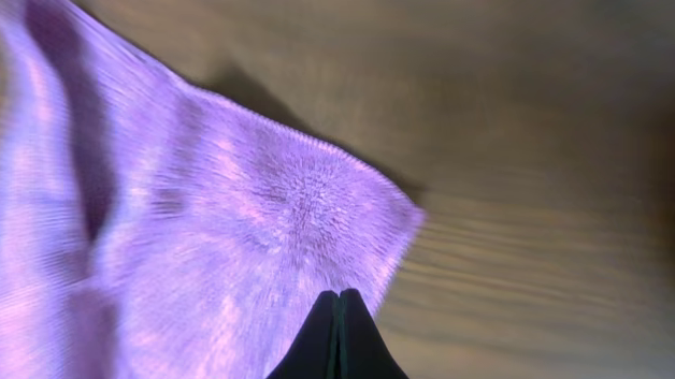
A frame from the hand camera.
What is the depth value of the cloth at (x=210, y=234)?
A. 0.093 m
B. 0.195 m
B

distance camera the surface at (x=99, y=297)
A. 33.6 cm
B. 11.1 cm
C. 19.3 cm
C

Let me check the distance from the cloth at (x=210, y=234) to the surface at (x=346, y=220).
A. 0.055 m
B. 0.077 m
B

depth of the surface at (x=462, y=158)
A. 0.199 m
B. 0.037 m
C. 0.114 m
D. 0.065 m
A

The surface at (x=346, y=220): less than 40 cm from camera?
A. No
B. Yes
B

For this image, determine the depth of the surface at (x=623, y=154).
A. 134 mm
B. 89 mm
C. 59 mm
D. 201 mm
D

